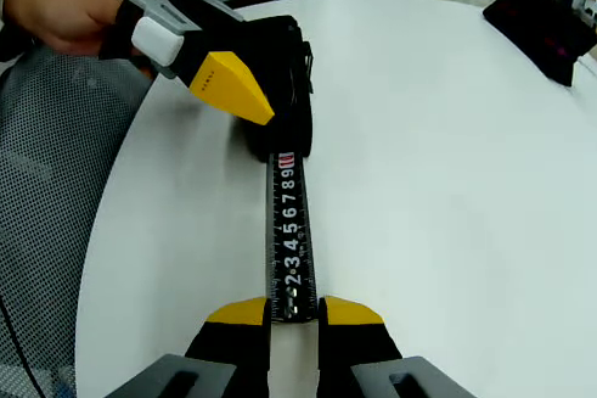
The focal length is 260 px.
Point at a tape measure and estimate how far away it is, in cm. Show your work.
Location: (289, 252)
Opposite edges: (268, 239), (309, 236)
Size in pixels = sqrt((309 - 268)^2 + (239 - 236)^2) = 41 px
True size: about 2.1 cm
Distance = focal length * true size / size in pixels = 260 * 2.1 / 41 = 13.3 cm
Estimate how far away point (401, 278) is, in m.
0.127
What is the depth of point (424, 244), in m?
0.136
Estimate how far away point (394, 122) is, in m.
0.192
